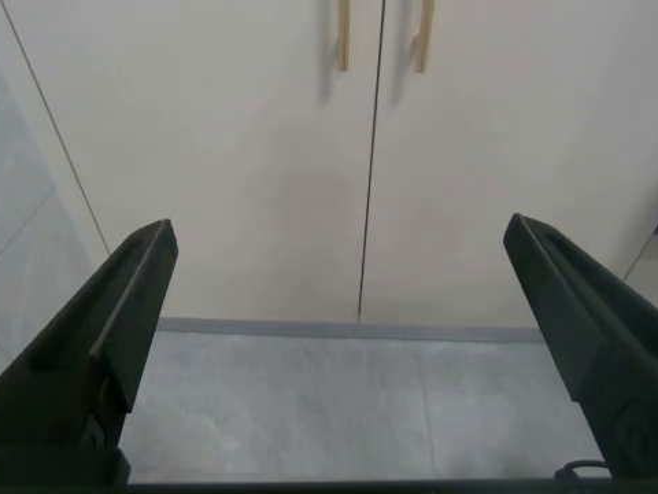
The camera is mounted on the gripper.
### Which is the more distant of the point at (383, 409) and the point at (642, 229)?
the point at (383, 409)

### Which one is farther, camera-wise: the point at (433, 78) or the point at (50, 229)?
the point at (50, 229)

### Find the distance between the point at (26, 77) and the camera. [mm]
roughly 492 mm

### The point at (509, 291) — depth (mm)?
roughly 713 mm

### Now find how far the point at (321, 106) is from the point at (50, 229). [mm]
roughly 401 mm

